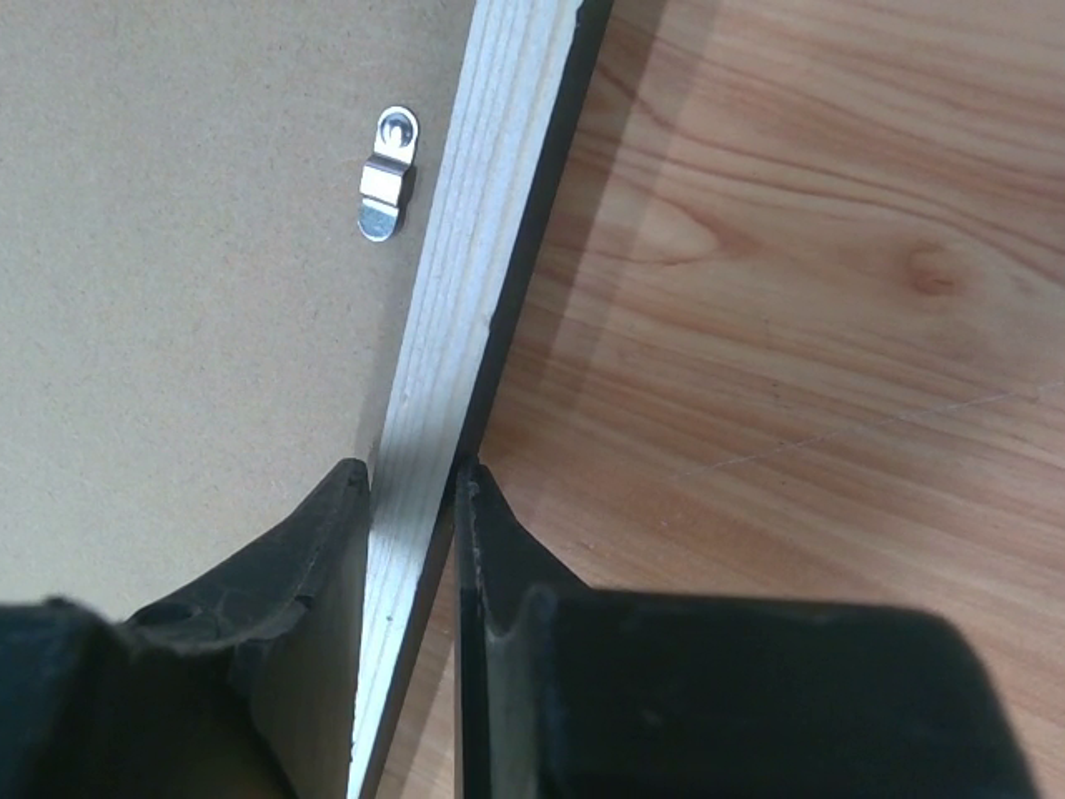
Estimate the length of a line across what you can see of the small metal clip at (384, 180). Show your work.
Physical span ~ 2.4 cm
Opposite edges: (375, 241), (397, 108)
Span in the image = sqrt((397 - 375)**2 + (241 - 108)**2) = 135 px
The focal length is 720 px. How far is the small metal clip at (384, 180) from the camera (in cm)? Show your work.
Depth = focal length * physical span / span in the image = 720 * 2.4 / 135 = 12.8 cm
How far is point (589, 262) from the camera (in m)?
0.129
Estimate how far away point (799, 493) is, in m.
0.130
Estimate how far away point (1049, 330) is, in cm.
10.6
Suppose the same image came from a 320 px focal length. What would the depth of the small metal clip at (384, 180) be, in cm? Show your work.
Depth = focal length * physical span / span in the image = 320 * 2.4 / 135 = 5.7 cm
